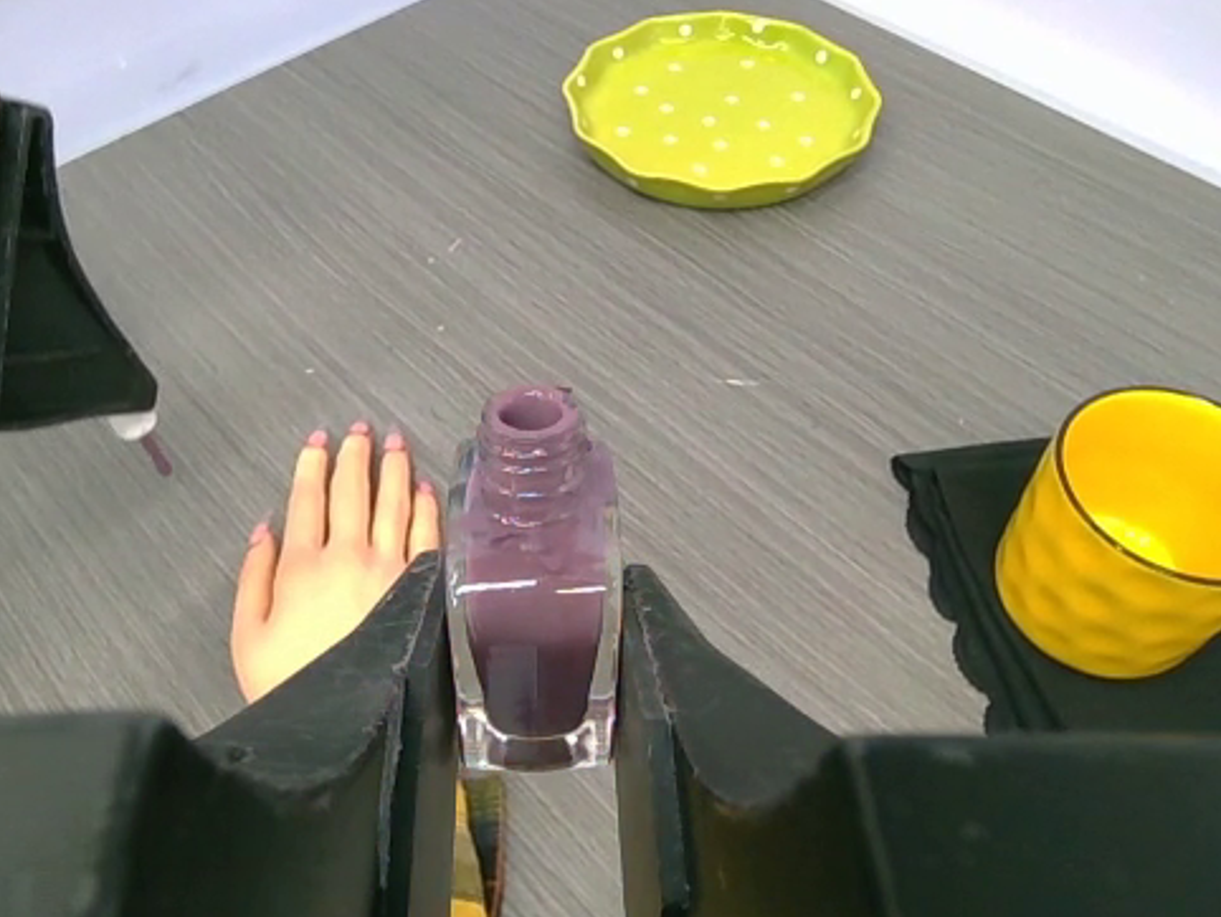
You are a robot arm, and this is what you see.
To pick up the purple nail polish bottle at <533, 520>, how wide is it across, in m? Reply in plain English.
A grasp on the purple nail polish bottle at <533, 520> requires a jaw opening of about 0.020 m.
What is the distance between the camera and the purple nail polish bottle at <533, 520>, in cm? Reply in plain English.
From the lens, the purple nail polish bottle at <533, 520> is about 11.3 cm away.
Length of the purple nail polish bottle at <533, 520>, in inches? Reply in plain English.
The maximum extent of the purple nail polish bottle at <533, 520> is roughly 1.9 in.
